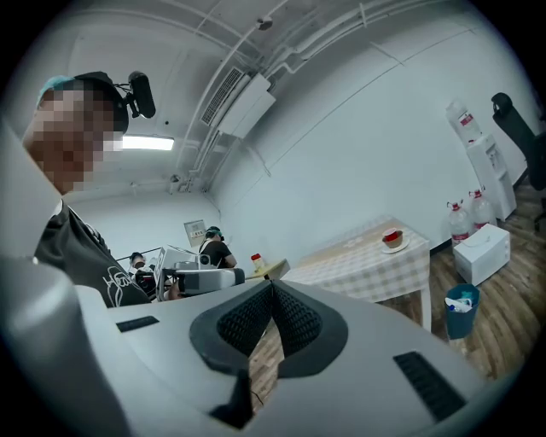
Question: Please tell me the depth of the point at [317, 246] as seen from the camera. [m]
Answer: 1.495

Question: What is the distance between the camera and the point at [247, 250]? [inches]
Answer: 92.0

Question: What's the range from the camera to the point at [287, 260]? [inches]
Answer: 74.6

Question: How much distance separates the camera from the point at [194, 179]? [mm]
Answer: 2527

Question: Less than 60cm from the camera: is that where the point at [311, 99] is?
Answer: no

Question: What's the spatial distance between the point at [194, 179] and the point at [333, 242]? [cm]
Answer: 289.2

